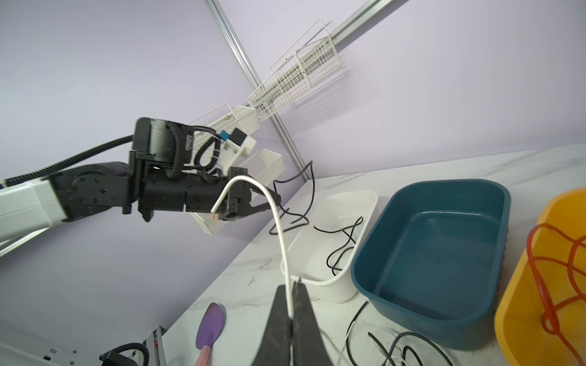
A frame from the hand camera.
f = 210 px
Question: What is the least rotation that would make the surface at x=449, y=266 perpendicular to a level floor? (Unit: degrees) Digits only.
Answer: 88

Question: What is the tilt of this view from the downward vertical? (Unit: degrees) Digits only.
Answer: 72

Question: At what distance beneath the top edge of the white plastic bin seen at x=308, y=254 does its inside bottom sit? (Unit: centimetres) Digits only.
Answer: 6

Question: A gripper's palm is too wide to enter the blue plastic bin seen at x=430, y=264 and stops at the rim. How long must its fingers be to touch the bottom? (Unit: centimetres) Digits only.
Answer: 7

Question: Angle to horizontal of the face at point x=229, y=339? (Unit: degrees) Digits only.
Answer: 0

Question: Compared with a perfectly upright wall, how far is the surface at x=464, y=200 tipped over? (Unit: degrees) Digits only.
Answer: 13

